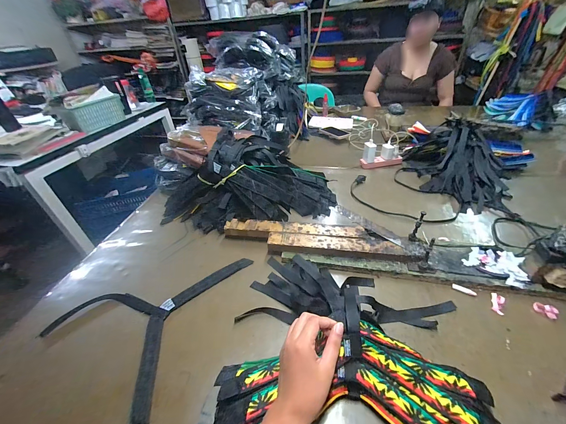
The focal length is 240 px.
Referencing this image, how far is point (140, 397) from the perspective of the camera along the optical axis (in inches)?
14.02

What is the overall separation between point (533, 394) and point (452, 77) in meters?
1.824

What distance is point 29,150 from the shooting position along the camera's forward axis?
117.9 centimetres

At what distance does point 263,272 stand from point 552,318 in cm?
50.8

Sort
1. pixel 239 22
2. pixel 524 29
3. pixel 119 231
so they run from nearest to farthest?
pixel 119 231 → pixel 524 29 → pixel 239 22

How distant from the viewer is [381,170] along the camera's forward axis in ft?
2.858

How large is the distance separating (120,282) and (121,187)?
1.843 metres

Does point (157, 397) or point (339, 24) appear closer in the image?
point (157, 397)

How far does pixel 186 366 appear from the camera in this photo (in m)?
0.383

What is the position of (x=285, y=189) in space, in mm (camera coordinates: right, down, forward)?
(7, -56, 609)

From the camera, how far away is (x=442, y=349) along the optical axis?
15.14 inches

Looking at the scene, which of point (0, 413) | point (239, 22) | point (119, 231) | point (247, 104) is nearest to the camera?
point (0, 413)

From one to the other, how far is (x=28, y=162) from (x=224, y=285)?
1.164 m

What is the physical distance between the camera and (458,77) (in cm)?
220.0

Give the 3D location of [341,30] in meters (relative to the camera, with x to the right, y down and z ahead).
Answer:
(0.553, -1.720, 2.297)

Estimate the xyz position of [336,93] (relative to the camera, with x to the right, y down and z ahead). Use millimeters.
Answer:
(565, -1255, 2567)

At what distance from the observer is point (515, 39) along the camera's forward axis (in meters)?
1.549

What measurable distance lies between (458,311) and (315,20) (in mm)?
2659

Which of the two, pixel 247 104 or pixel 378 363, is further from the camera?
pixel 247 104

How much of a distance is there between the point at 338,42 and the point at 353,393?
280.5 centimetres

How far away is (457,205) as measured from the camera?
660 millimetres

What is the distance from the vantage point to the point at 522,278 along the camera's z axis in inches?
17.53

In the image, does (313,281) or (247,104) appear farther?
(247,104)
